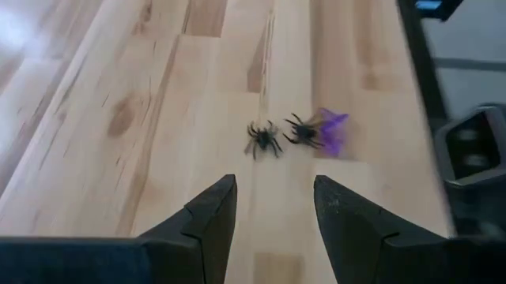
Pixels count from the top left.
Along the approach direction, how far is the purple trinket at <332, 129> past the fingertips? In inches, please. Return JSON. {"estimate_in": 4.1}
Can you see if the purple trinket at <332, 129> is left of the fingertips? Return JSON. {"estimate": false}
